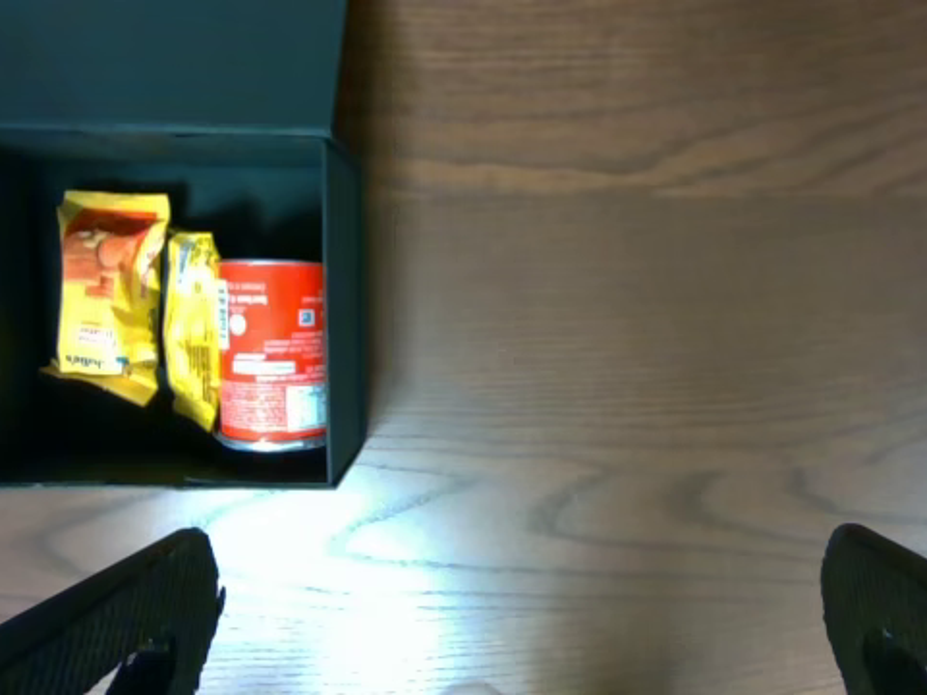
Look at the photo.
distance left right from fingers to the yellow packet seen at (x=192, y=307)? In centimeters, please. Answer in JSON. Count right as positive.
=> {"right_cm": -18.0}
Gripper needs to face the box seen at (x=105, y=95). What's the shift across and up/down? In centimeters, please. Answer in JSON. Use signs: + is right and down.
=> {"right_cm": -19.6, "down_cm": -5.6}
Which way should I jog the tool to line it up with the red can, left or right? Answer in JSON.
=> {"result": "left"}
how far ahead of the gripper tips is the red can along its axis
In centimeters, please. Answer in JSON.
=> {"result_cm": 23.1}
Robot, how far forward along the approach axis is the yellow packet seen at (x=192, y=307) from your fingertips? In centimeters, please. Answer in JSON.
=> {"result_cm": 25.4}
Quick check: fingertips to the box, along the approach axis, how far? In centimeters, please. Answer in JSON.
=> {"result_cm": 24.7}
